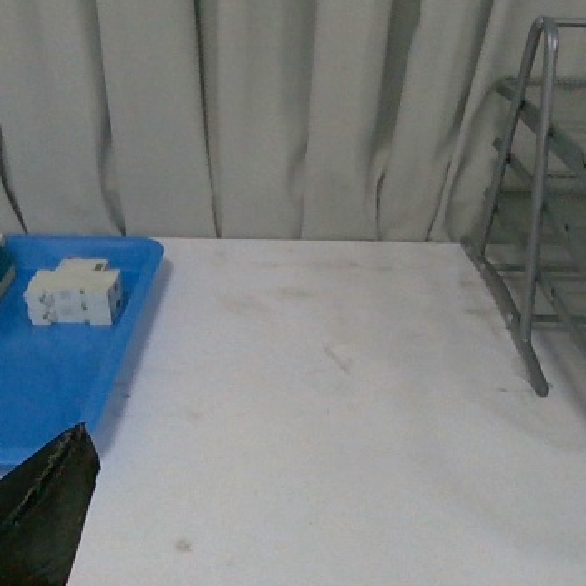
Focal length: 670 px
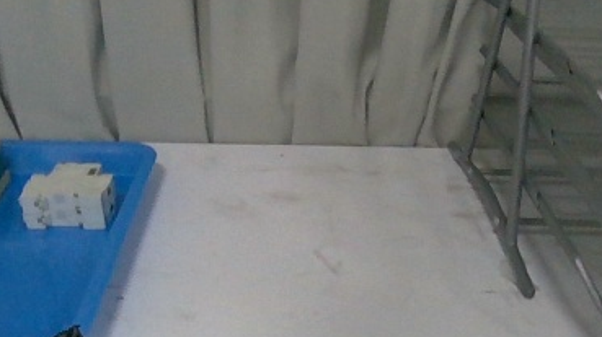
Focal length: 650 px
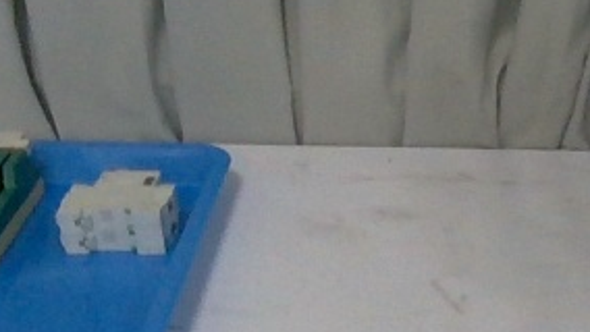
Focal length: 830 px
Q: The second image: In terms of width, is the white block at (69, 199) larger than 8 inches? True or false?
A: False.
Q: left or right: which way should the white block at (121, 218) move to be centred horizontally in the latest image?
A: right
